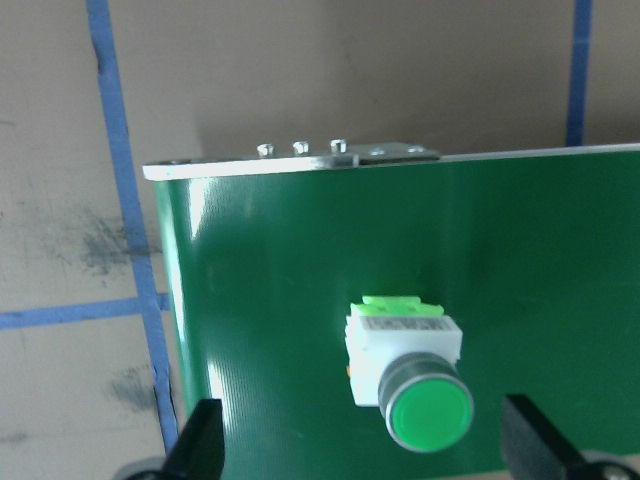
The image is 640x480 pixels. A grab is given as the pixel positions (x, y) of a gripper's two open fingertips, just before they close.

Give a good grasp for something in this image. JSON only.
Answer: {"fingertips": [[321, 362], [469, 355]]}

